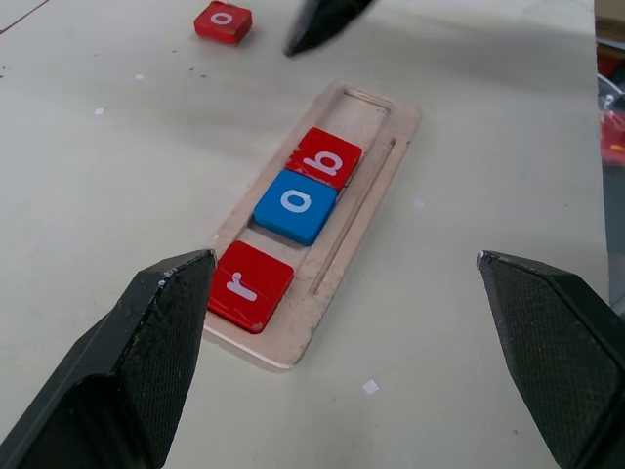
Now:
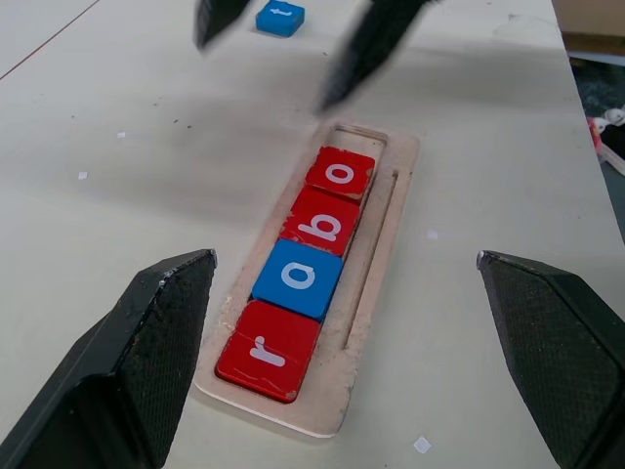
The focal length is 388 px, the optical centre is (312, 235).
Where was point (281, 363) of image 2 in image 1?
[253, 298]
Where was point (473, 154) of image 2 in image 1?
[474, 132]
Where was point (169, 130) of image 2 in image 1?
[182, 76]
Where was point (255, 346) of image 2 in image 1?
[232, 280]
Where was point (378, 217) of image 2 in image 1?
[368, 180]
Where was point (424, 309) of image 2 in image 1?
[396, 269]
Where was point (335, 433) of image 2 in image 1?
[293, 365]
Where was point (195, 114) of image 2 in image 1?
[210, 64]
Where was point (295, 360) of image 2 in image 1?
[266, 297]
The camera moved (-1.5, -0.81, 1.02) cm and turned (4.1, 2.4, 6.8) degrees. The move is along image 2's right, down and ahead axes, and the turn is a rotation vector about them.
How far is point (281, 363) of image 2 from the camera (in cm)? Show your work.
Same point in image 1: (253, 298)
Lens distortion: small
With the camera's turn undone = (253, 298) rotated by (-4.1, -2.4, -6.8) degrees = (245, 335)
Shift in x = 245 - 281 = -36 px
Pixels from centre = 245 - 312 = -67 px
Depth = (focal length · move right - pixels from centre · move ahead) / shift = (388 · (-1.5) - (-67) · 1.02) / (-36) = (-582 - (-68.34)) / (-36) = -513.66 / (-36) = 14.3 cm
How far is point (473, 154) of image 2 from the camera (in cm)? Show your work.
Same point in image 1: (474, 132)
Lens distortion: small
With the camera's turn undone = (474, 132) rotated by (-4.1, -2.4, -6.8) degrees = (441, 146)
Shift in x = 441 - 473 = -32 px
Pixels from centre = 441 - 312 = 129 px
Depth = (focal length · move right - pixels from centre · move ahead) / shift = (388 · (-1.5) - 129 · 1.02) / (-32) = (-582 - 131.58) / (-32) = -713.58 / (-32) = 22.3 cm
